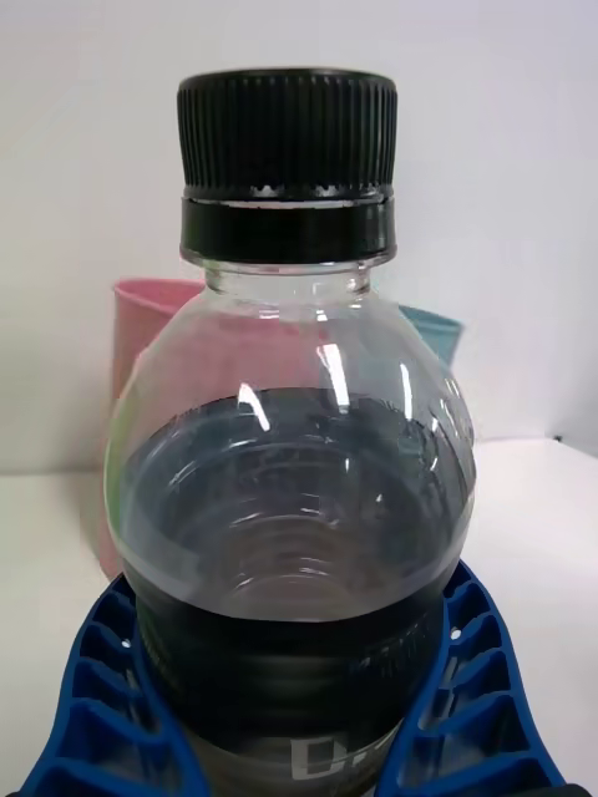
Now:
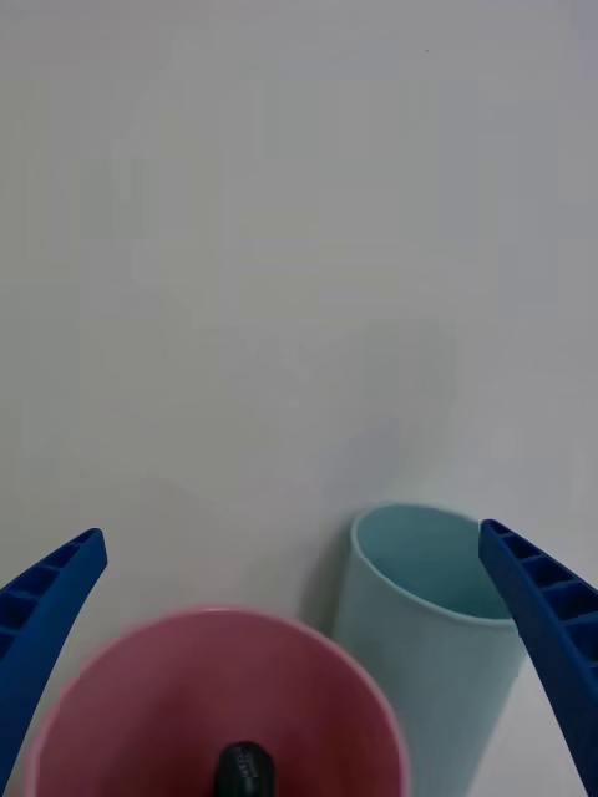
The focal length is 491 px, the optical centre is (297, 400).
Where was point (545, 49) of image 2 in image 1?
out of view
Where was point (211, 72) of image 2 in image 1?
out of view
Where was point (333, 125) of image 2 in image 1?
out of view
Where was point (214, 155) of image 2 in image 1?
out of view
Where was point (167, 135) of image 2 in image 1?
out of view
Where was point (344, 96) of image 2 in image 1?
out of view
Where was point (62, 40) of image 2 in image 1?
out of view
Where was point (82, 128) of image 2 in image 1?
out of view
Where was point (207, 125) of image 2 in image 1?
out of view
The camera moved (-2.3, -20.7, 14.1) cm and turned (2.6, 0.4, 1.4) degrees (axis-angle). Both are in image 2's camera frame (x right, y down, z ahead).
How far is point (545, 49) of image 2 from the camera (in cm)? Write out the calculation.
Match in image 1: out of view, so can't triangulate
Estimated depth ~ 41.0 cm
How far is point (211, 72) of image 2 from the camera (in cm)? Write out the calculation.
Match in image 1: out of view, so can't triangulate
Estimated depth ~ 32.1 cm
